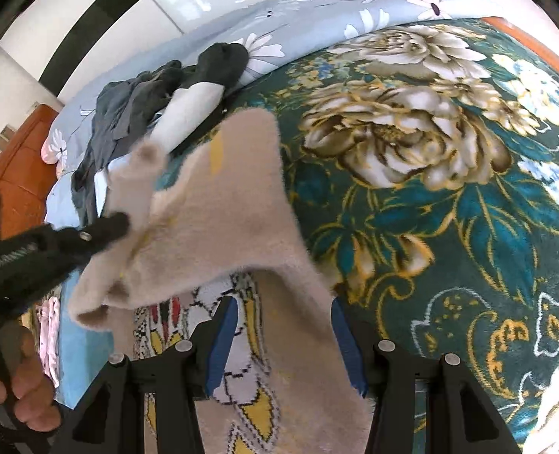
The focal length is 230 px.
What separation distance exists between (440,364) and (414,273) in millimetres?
86

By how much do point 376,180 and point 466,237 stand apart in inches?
3.42

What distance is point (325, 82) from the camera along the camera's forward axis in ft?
0.894

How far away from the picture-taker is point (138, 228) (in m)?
0.155

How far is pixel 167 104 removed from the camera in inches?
12.98

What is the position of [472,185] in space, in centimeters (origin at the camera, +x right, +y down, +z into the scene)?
(15.4, -3.7, 13.7)

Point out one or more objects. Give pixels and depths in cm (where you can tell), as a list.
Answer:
- raised sleeve (139, 178)
- grey flowered quilt (321, 15)
- teal floral blanket (435, 208): 14.6 cm
- beige sweater (223, 212): 15.7 cm
- orange headboard (21, 170)

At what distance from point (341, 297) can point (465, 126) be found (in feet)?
0.675

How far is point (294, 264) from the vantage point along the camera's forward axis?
0.142 meters

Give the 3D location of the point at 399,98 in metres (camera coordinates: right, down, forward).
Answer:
(0.134, -0.148, 0.208)

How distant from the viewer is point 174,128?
1.012 feet

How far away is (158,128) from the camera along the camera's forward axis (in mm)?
314

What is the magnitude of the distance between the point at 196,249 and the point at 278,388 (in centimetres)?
11.1

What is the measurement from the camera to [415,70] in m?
0.219

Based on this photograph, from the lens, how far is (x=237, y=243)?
0.151m

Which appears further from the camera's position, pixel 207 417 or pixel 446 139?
pixel 446 139

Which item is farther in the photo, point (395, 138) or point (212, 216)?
point (395, 138)

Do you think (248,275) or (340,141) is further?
(340,141)
